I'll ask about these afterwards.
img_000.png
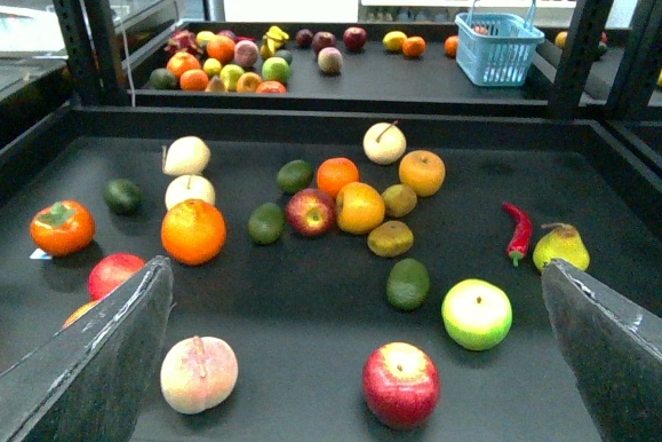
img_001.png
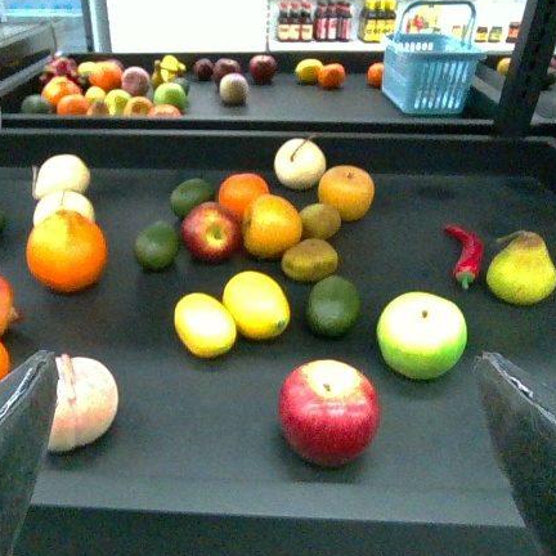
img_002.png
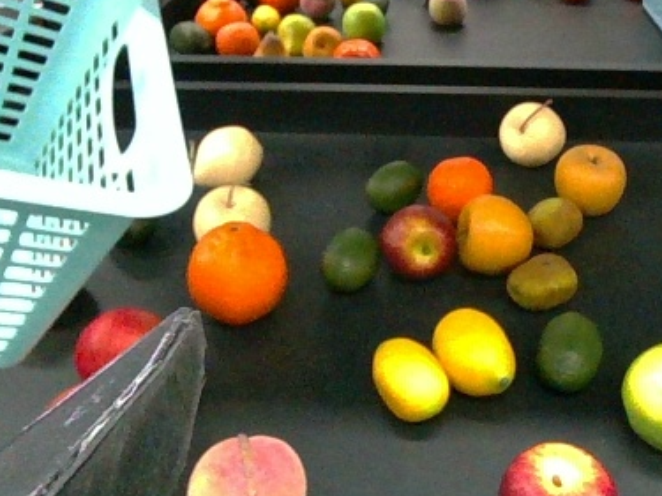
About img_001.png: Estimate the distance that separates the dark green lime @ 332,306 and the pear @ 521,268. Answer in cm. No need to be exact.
I'd say 25cm.
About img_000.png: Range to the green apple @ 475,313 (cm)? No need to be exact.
Its depth is about 56cm.
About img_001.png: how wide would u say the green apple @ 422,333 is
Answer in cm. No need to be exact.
9cm or so.
